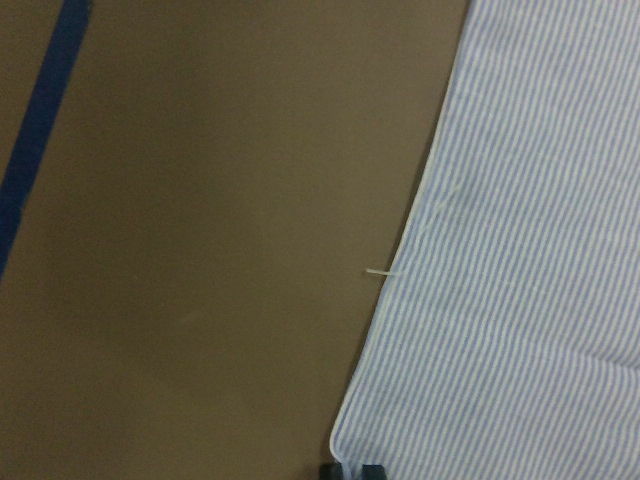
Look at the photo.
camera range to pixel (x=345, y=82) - 15 cm
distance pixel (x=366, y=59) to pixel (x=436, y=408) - 12 cm
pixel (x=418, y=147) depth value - 15 cm
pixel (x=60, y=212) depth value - 15 cm
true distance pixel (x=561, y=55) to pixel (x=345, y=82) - 7 cm
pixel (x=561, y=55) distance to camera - 15 cm
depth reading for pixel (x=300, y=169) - 15 cm
